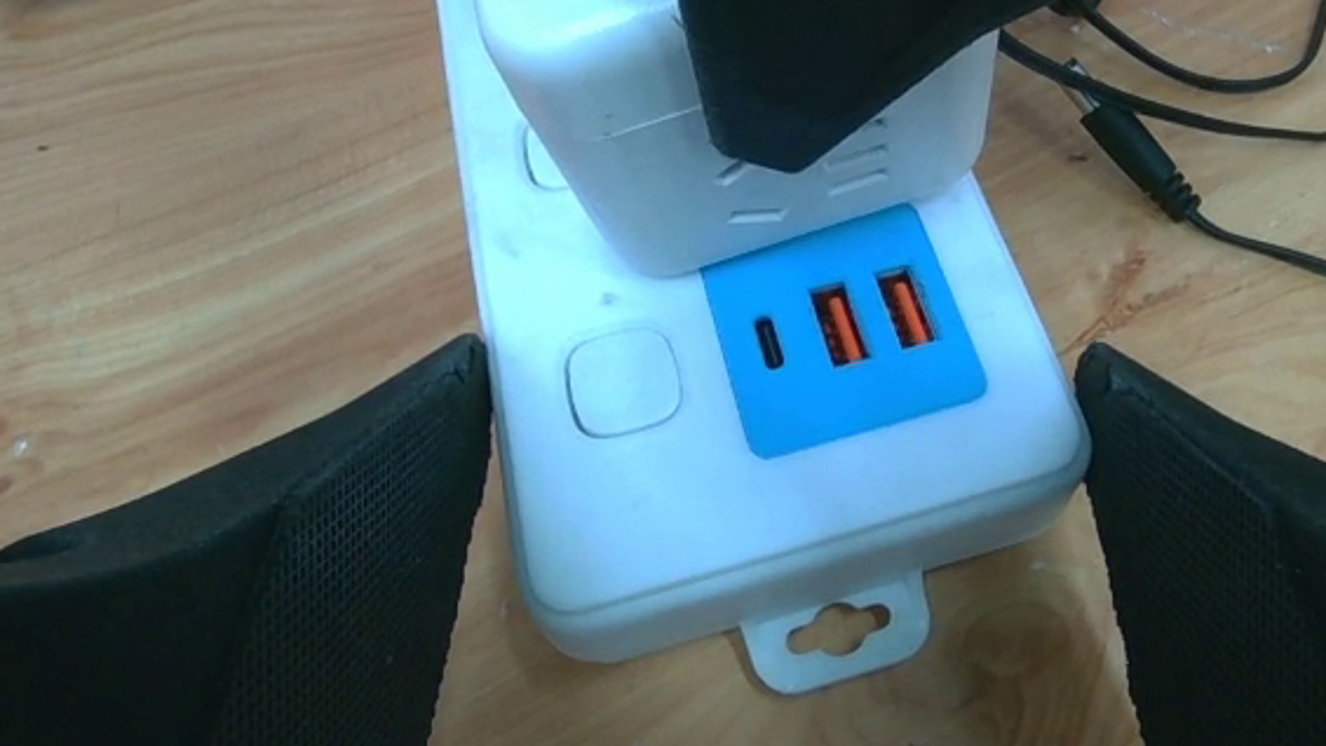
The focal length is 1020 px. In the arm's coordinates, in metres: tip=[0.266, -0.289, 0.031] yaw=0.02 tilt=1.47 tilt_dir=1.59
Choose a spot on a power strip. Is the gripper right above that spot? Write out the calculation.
Power strip: pixel (705, 526)
Going straight down, the gripper lands at: (796, 363)
Gap right in the picture ≈ -0.012 m
Gap up in the picture ≈ -0.027 m
Picture right, in the arm's axes = (cos(yaw), sin(yaw)) = (cos(0.02), sin(0.02)) = (1.000, 0.020)
Picture up, in the arm's axes = (-sin(yaw), cos(yaw)) = (-0.020, 1.000)
Move = gap right × picture right + gap up × picture up = -0.012 × (1.000, 0.020) + (-0.027) × (-0.020, 1.000) = (-0.011, -0.027) m
Target = tip + move = (0.266, -0.289) + (-0.011, -0.027) = (0.255, -0.316) m
Distance to move = √((-0.011)² + (-0.027)²) = 0.029 m
Lined up (within 0.02 m)? 0.029 ≥ 0.02, so no
